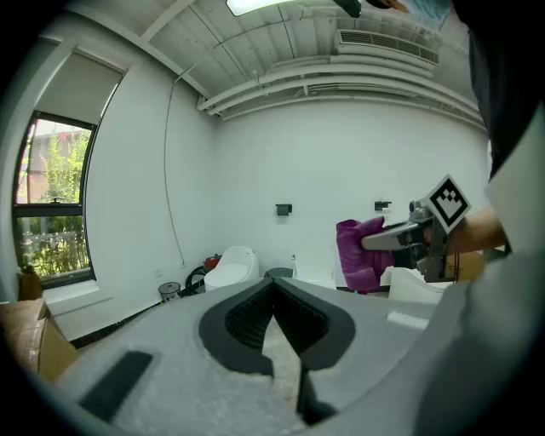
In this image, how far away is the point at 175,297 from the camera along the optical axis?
3.361 ft

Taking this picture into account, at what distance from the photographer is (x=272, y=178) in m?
1.59

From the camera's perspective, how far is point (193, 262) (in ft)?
4.85

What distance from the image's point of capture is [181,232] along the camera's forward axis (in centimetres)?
134.5

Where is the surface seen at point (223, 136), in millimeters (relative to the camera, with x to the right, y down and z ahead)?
(-788, -1285, 1823)

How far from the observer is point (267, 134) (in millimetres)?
1592

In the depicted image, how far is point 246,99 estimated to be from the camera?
1371 mm

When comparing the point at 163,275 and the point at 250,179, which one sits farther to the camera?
the point at 250,179

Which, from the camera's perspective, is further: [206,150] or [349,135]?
[206,150]

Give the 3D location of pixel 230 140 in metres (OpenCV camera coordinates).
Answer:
(-0.650, -1.180, 1.782)

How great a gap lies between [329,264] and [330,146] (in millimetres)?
1327

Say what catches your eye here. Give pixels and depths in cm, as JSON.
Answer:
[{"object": "cloth", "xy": [357, 253], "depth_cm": 20.9}]

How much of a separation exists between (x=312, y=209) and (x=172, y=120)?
2000mm

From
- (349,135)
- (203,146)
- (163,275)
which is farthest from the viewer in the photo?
(203,146)

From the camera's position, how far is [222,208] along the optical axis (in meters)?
1.84

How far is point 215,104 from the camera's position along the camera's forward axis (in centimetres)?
150.2

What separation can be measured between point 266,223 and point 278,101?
67.99 inches

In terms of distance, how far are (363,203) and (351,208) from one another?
0.15 meters
